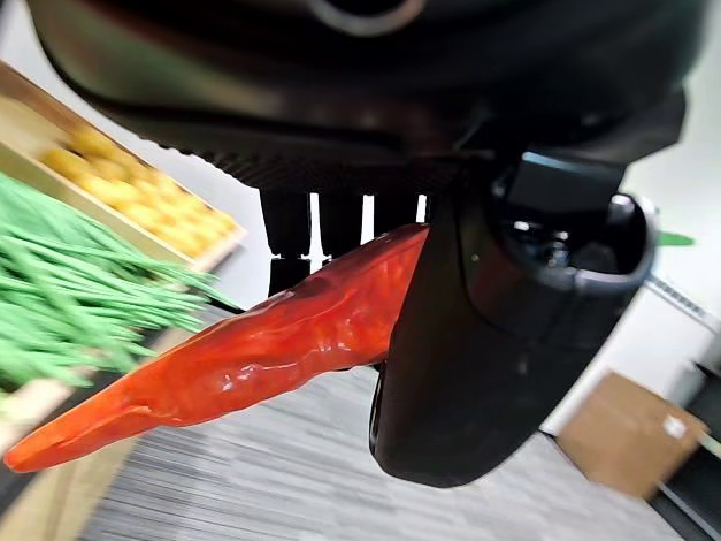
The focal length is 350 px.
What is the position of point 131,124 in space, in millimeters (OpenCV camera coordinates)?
(-36, -23, 58)

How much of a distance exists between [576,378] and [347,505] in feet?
3.867

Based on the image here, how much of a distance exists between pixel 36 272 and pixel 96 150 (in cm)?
56.5

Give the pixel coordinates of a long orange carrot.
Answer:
(239,356)

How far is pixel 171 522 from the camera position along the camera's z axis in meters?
0.769

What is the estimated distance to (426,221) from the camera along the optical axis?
126mm

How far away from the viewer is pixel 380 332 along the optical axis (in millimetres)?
109

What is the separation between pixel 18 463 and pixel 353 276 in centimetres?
12.3

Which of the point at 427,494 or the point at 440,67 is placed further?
the point at 427,494

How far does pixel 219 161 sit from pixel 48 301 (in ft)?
1.017

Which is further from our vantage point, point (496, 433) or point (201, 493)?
point (201, 493)

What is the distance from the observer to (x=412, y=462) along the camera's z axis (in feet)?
0.255

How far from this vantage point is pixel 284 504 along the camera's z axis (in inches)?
36.50

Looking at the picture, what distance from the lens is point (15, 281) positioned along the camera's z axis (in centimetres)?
28.2

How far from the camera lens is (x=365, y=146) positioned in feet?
0.179

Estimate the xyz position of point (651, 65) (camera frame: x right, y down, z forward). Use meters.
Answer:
(0.035, -0.024, 0.040)

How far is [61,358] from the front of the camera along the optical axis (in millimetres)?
246

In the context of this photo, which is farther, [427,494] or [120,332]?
[427,494]
